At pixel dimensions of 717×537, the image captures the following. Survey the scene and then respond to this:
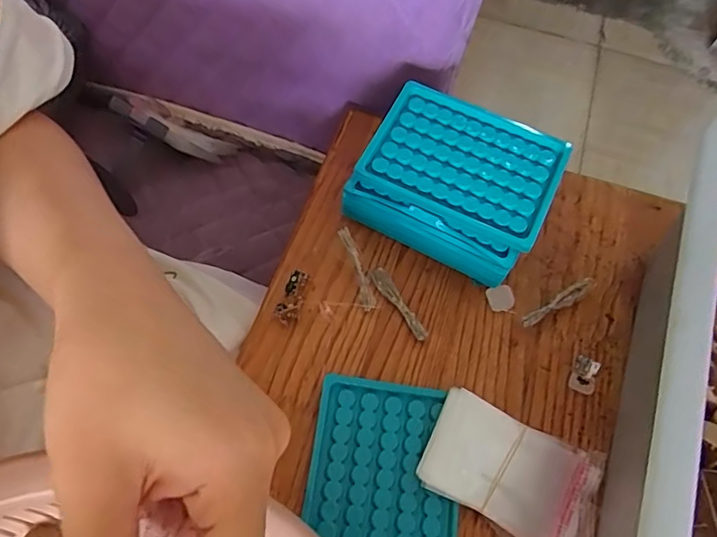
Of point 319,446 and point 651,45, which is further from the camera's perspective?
point 651,45

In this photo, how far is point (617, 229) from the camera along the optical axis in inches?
17.54

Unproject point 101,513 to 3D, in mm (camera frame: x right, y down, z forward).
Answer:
(-69, 66, 145)

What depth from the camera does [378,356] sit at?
381mm

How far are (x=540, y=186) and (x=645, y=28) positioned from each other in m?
1.409

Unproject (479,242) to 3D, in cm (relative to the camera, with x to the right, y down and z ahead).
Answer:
(8.5, -1.8, 37.9)

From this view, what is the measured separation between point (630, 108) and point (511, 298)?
3.586ft

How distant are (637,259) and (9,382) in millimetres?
443

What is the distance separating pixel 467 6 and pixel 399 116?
0.107 metres

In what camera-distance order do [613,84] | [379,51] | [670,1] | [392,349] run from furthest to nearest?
[670,1], [613,84], [379,51], [392,349]

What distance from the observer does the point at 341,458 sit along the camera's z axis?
13.59 inches

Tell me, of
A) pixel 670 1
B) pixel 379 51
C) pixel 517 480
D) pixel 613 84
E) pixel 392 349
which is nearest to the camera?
pixel 517 480

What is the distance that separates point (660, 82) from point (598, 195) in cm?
112.1

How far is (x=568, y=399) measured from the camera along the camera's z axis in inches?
14.81

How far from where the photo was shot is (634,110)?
1266 mm

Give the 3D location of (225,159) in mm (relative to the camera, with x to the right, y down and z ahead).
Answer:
(-137, -112, 557)

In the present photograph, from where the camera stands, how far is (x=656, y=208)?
1.501ft

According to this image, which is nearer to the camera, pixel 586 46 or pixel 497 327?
pixel 497 327

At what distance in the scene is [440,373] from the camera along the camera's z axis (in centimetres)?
37.7

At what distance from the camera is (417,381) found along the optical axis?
37.2cm

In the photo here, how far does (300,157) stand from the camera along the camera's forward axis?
1.845 feet

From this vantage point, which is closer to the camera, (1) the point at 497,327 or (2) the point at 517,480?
(2) the point at 517,480

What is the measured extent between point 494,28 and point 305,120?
1057 mm
